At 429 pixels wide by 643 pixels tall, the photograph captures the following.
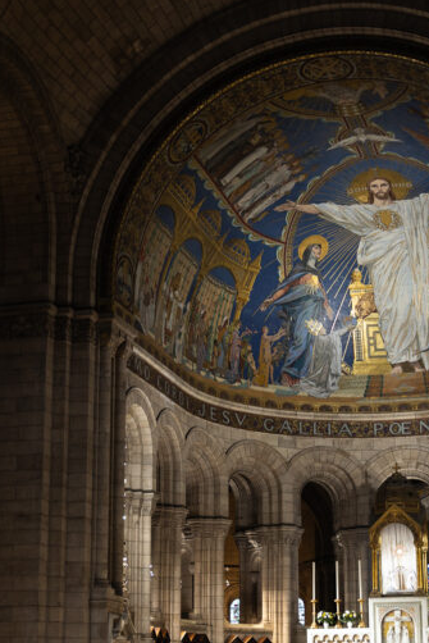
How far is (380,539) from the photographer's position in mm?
35459

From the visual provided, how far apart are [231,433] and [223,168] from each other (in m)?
8.30

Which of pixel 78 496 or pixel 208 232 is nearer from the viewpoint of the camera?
pixel 78 496

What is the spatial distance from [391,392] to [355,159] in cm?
787

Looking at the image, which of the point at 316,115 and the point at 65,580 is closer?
the point at 65,580

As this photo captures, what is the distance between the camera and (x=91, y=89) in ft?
85.9

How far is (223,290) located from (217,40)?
853cm

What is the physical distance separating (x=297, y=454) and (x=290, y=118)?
10764 mm

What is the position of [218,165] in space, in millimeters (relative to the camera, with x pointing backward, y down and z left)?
(-29803, -3931, -99)

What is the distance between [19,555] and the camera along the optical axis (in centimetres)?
2368

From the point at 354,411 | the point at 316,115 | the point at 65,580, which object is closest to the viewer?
the point at 65,580

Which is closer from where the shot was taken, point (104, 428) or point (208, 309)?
point (104, 428)

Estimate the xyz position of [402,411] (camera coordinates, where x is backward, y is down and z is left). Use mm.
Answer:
(-35557, 2773, -5779)

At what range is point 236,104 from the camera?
93.1 ft

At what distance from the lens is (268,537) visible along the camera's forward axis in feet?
115

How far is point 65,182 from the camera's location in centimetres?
2599

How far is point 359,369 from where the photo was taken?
3559cm

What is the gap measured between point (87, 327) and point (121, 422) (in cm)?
240

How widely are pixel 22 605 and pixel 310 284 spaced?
14724 mm

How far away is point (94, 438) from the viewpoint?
25.3 m

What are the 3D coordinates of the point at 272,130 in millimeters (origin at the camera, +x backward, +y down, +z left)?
(-29904, -4846, -1465)

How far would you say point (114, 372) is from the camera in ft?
87.5

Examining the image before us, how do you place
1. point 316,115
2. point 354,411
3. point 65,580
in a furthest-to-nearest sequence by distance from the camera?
point 354,411
point 316,115
point 65,580
